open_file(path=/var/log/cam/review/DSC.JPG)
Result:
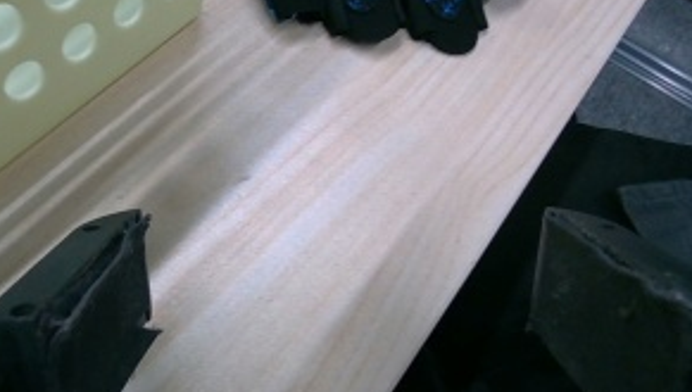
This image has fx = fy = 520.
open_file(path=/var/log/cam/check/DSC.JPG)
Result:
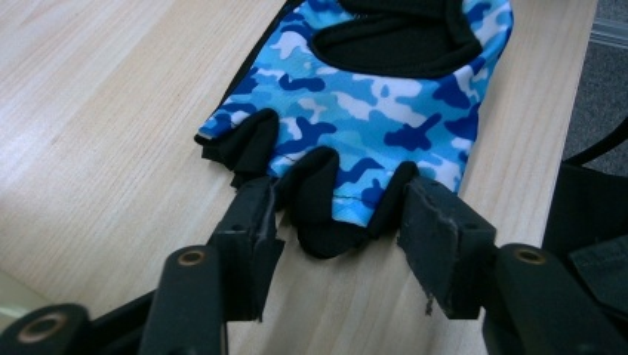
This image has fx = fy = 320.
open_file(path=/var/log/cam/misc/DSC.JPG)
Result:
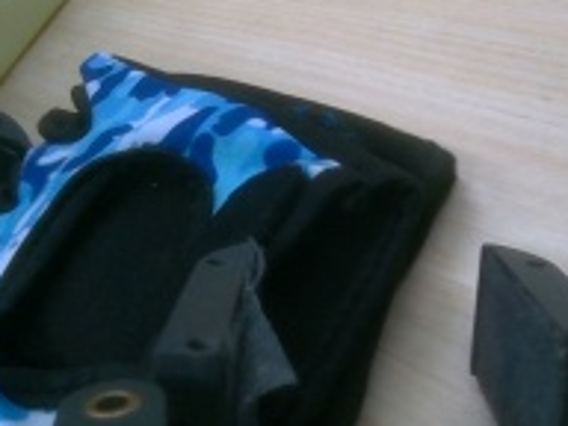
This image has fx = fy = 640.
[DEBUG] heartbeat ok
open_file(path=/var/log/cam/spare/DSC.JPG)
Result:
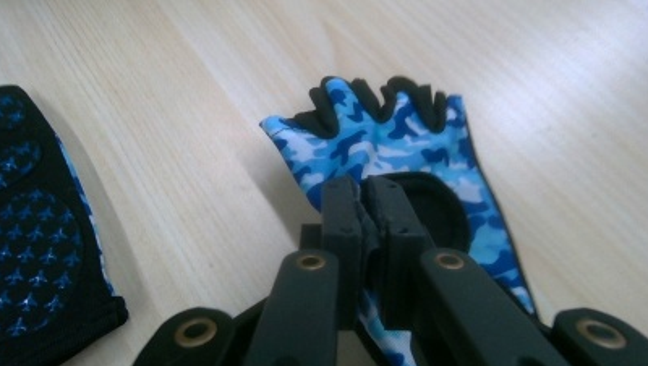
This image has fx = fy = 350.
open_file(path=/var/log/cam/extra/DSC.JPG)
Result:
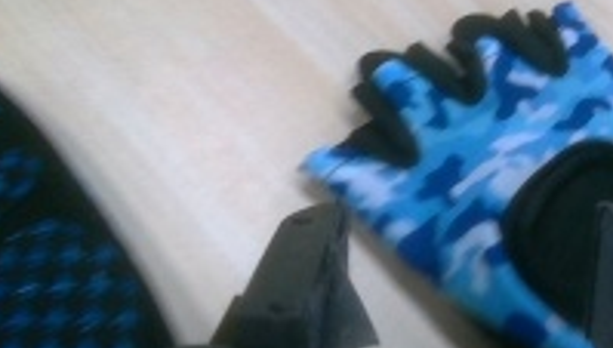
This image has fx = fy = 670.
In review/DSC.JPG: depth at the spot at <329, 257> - 124 mm
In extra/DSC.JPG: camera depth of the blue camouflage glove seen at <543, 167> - 150 mm
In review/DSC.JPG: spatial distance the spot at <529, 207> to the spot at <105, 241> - 232 mm
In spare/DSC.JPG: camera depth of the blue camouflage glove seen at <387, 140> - 135 mm
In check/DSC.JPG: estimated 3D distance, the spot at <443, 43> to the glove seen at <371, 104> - 38 mm
